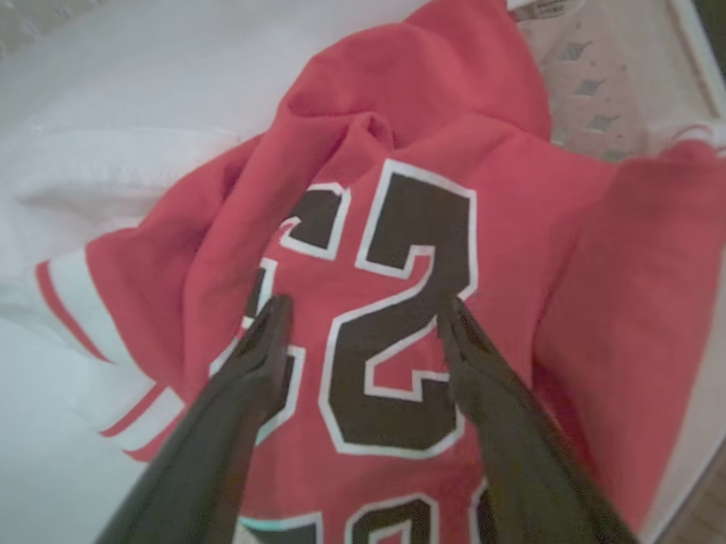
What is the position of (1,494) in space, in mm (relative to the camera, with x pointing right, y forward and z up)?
(-131, 131, -81)

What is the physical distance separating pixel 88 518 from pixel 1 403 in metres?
0.055

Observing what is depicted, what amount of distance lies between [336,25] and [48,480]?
0.690 feet

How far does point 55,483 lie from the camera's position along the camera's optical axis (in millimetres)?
138

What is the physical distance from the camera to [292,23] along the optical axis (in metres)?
0.144

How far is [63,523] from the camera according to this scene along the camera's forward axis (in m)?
0.139

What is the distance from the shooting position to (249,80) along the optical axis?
0.142 m

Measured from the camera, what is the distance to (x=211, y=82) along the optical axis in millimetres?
138

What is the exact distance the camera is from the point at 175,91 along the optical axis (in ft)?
0.440

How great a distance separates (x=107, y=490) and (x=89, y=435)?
0.024 m

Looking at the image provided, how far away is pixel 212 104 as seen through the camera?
0.139m

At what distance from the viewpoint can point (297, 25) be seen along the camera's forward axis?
0.477 ft

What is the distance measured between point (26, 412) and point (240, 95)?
14.0 centimetres

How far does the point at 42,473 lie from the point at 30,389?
3.4 centimetres

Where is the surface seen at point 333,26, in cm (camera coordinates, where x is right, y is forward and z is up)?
(-1.3, 14.9, 10.3)

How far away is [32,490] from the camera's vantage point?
13.5 cm

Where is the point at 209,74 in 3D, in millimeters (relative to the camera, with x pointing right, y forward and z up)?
(-58, 137, 75)
